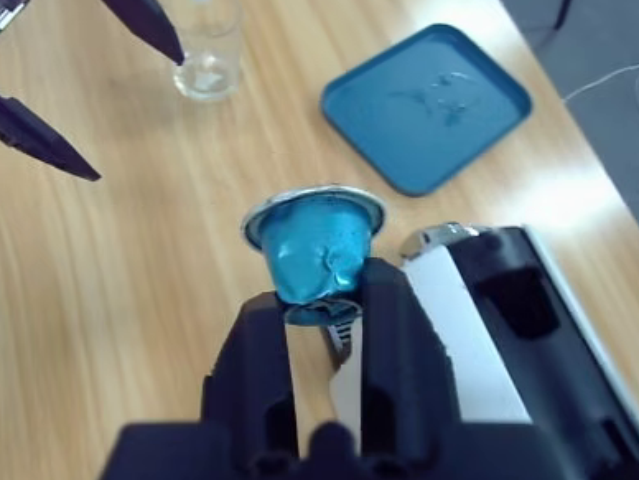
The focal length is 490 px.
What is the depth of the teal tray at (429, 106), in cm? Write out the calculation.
Real size ~ 17.2 cm
Edge pixels: (385, 52), (471, 162)
Apparent size = sqrt((471 - 385)**2 + (162 - 52)**2) = 140 px
Distance = focal length * real size / apparent size = 490 * 17.2 / 140 = 60.2 cm
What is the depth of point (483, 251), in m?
0.244
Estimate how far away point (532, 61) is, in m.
0.644
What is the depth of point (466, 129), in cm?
57.0
